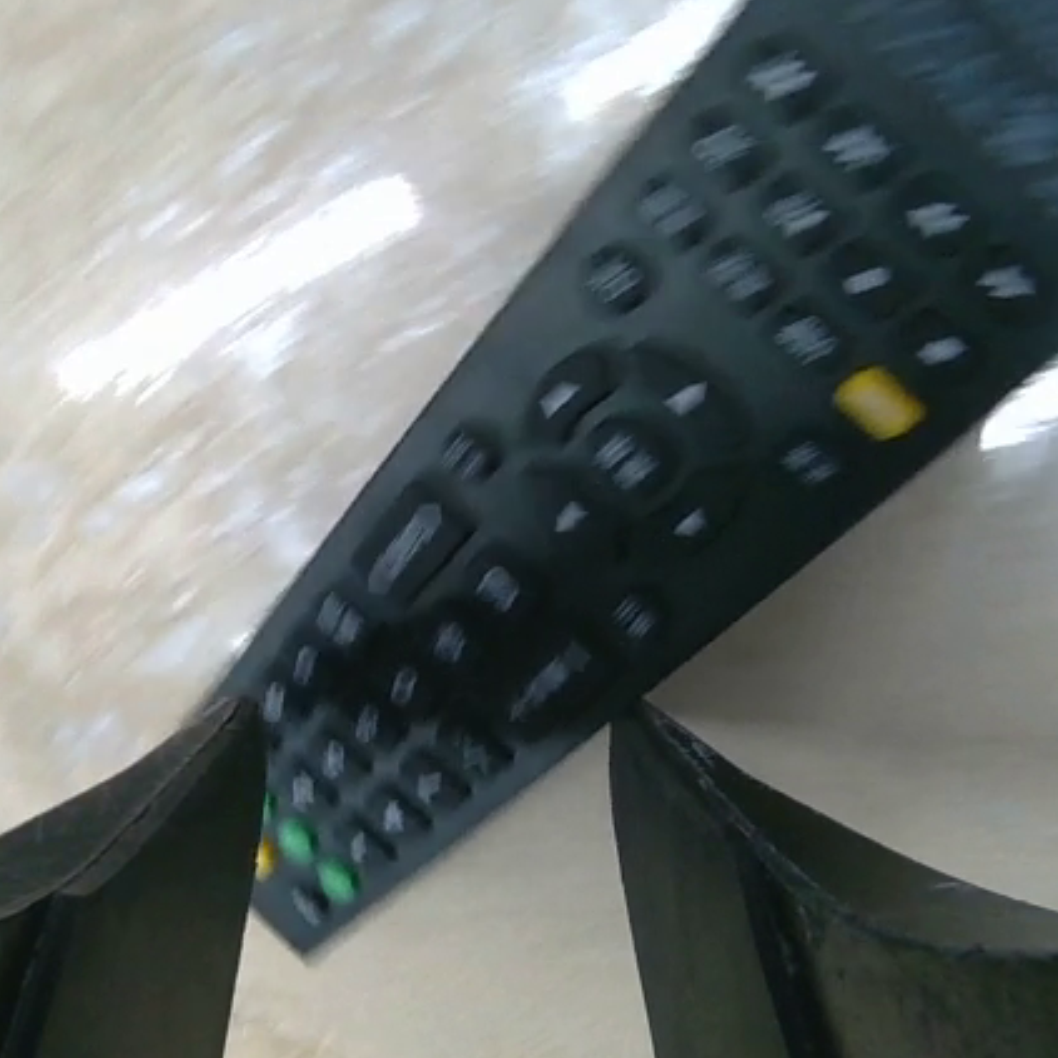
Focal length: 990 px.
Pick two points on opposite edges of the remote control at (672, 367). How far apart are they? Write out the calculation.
Real size ≈ 4.8 cm
Opposite edges: (559, 233), (824, 547)
Size in pixels = √((824 − 559)² + (547 − 233)²) = 411 px
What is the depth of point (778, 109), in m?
0.10
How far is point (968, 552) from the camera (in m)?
0.13
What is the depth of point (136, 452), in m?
0.17
